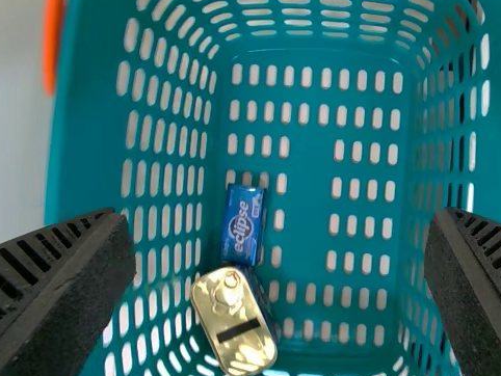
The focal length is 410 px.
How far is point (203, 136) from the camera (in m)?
0.384
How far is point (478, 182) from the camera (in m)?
0.249
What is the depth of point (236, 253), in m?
0.398
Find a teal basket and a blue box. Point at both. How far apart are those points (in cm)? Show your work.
Teal basket: pixel (360, 81), depth ≈ 41.2 cm
Blue box: pixel (243, 210), depth ≈ 39.5 cm
Difference across the image ≈ 17.4 cm
Depth difference = 41.2 - 39.5 = 1.7 cm
Total distance = sqrt(difference across the image^2 + depth difference^2) = sqrt(17.4^2 + 1.7^2) = 17.5 cm
